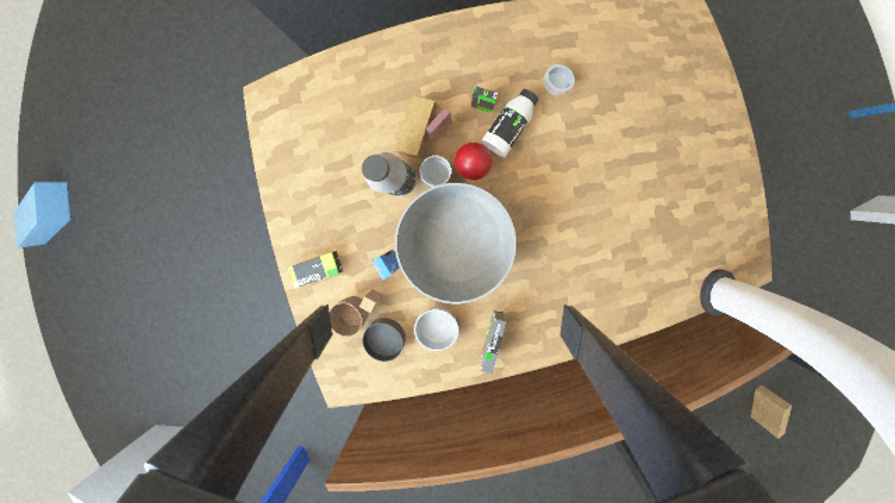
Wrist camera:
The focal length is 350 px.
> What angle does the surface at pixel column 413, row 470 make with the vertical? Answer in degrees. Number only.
0
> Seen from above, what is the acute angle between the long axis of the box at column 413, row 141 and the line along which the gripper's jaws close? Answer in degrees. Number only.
73
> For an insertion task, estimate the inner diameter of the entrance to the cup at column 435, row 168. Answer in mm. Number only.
42
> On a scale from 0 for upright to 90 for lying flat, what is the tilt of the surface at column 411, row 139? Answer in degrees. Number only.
90
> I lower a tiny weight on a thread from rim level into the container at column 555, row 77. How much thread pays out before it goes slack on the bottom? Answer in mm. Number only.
23
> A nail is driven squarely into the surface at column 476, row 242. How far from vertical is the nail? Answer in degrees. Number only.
0
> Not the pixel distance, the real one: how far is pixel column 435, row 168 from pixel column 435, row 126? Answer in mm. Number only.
81
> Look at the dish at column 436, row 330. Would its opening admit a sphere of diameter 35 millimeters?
yes
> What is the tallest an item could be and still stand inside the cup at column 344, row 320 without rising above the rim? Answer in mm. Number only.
45
